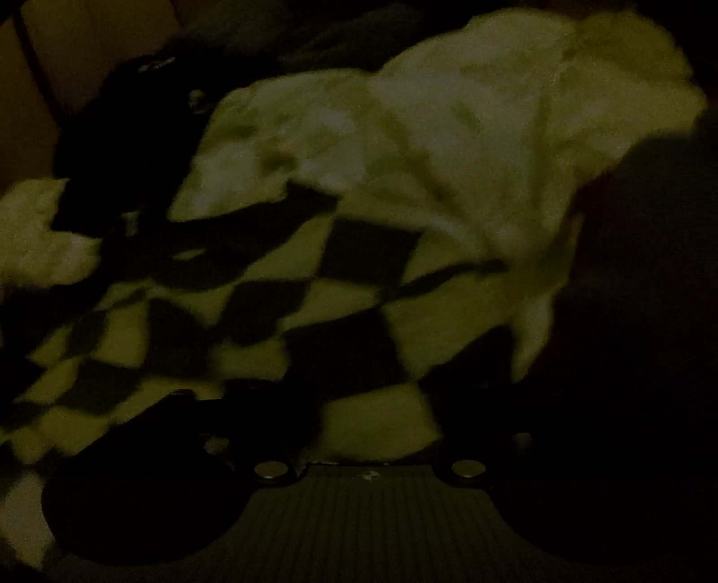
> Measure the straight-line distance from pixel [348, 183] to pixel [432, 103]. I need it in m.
That's roughly 0.103 meters.
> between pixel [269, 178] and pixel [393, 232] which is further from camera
Probably pixel [269, 178].
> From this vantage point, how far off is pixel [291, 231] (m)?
It's about 0.230 meters away.
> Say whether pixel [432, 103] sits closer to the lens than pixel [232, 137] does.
yep
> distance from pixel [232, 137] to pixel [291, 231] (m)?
Estimated: 0.199 meters.
